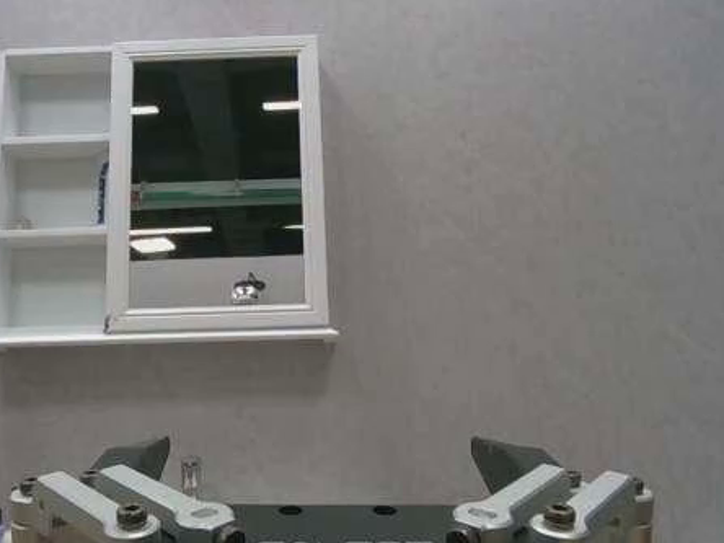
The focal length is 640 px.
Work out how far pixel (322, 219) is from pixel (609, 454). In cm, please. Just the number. 79
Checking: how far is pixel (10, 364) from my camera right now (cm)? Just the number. 136
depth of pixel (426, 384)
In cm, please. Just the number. 142
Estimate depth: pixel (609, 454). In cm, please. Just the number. 140
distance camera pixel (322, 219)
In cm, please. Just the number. 137
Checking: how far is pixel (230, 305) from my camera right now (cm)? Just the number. 134
